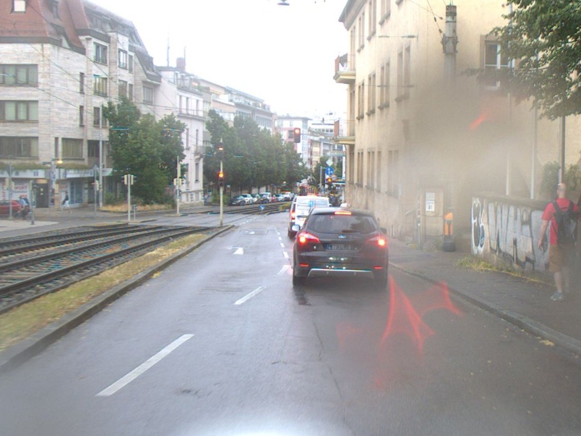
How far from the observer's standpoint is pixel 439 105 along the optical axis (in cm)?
3055

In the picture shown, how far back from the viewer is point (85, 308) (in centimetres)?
1213

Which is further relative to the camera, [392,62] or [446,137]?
[392,62]

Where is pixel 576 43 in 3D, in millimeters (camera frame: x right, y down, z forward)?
(4866, -2831, 14179)

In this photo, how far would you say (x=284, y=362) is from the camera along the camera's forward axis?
8884 mm

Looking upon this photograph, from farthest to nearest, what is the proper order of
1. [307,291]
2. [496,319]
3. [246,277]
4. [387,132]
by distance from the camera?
1. [387,132]
2. [246,277]
3. [307,291]
4. [496,319]

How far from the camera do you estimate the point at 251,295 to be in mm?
15445

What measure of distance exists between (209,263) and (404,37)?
1502 cm

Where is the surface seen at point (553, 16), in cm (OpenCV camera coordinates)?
(420, -308, 1335)

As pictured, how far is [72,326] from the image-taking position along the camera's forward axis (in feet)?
34.6

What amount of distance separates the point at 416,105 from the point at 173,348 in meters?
22.7

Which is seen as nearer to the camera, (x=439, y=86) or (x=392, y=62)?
(x=439, y=86)

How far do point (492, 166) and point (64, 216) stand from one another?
55.0 m

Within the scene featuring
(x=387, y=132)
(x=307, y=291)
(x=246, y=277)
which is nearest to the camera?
(x=307, y=291)

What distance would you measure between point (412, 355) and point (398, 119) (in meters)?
26.8

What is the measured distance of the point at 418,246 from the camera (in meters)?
29.6

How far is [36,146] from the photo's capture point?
3216 inches

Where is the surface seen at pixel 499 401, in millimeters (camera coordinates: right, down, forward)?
(1773, 1491, 7169)

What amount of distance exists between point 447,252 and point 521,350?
1866cm

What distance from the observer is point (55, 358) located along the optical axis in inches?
356

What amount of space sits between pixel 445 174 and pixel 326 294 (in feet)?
48.8

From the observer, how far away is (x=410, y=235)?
34.0 meters

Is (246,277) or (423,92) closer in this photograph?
(246,277)
